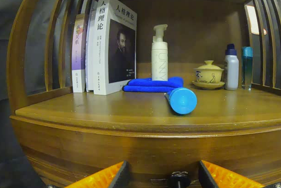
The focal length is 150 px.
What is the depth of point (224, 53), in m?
0.46
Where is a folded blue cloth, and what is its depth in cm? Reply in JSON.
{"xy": [153, 84], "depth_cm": 34.1}
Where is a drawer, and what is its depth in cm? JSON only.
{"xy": [140, 158], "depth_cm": 14.0}
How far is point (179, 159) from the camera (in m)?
0.14
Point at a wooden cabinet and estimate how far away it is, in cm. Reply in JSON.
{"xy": [72, 149], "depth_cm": 14.3}
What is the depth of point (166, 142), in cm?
13.6
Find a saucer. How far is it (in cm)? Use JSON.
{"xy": [208, 86], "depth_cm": 36.5}
